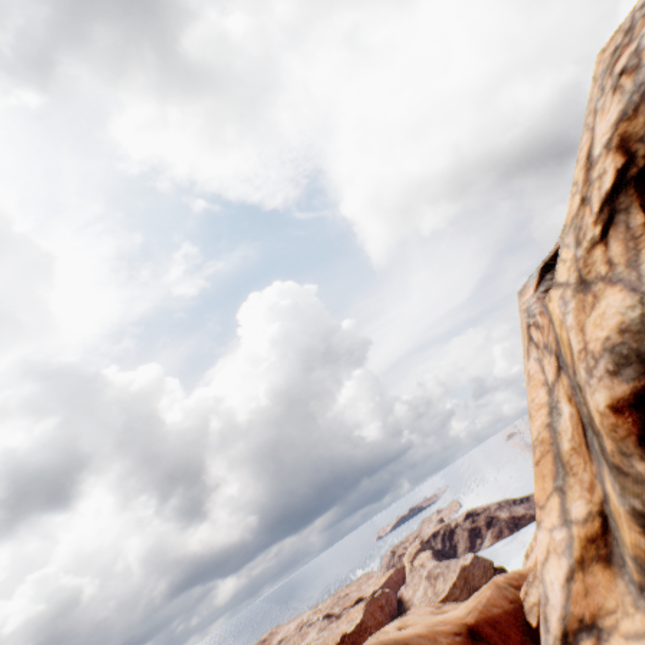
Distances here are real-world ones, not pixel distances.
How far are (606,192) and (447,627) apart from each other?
11584 mm

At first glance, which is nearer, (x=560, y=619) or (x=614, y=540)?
(x=614, y=540)

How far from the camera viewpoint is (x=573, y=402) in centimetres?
555

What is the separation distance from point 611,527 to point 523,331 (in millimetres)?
4401

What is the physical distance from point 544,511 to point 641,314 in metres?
3.10

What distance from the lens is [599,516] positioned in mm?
5039

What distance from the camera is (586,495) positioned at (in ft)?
17.4

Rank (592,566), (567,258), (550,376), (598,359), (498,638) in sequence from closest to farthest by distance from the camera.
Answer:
(598,359)
(592,566)
(567,258)
(550,376)
(498,638)

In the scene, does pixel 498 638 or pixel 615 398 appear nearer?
pixel 615 398

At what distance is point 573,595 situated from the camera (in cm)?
516

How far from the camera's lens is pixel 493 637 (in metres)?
11.8

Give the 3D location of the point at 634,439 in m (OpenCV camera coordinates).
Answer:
(2.97, 1.09, 4.16)

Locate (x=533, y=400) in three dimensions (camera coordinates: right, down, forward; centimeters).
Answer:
(330, 118, 691)

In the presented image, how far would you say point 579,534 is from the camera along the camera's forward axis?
5.29 metres

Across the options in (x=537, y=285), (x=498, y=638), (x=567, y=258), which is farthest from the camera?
(x=498, y=638)

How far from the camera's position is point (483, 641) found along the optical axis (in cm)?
1165

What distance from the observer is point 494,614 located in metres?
12.4

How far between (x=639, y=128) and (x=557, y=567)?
17.1 ft

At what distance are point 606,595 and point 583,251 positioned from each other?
3720mm

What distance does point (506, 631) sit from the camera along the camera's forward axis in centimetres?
1197

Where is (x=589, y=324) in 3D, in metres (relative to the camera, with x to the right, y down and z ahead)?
(3.01, 0.01, 4.88)

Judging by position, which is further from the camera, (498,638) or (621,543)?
(498,638)

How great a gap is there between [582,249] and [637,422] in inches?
84.7
